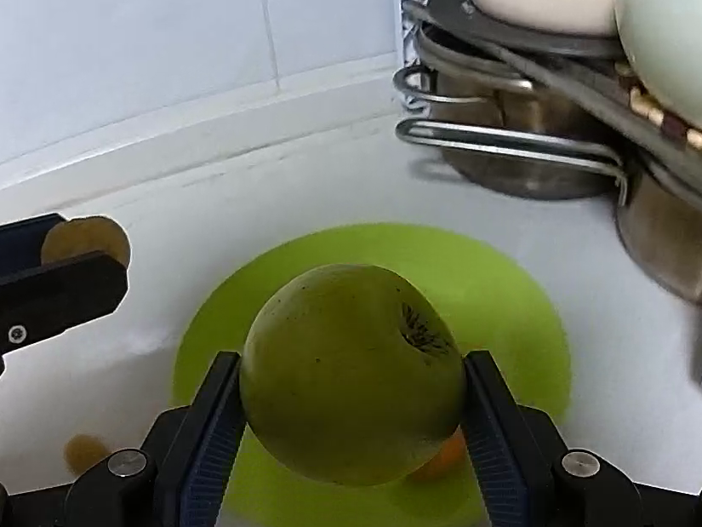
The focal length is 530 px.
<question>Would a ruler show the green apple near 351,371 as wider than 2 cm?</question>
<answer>yes</answer>
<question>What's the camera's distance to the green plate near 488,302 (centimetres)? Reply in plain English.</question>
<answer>Relative to the camera, the green plate near 488,302 sits at a depth of 30.8 cm.</answer>
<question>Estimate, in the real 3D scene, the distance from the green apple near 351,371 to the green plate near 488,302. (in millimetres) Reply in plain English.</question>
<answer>The estimated distance from the green plate near 488,302 to the green apple near 351,371 is 234 mm.</answer>
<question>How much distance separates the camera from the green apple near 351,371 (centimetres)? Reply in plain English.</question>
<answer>The depth of the green apple near 351,371 is 9.0 cm.</answer>
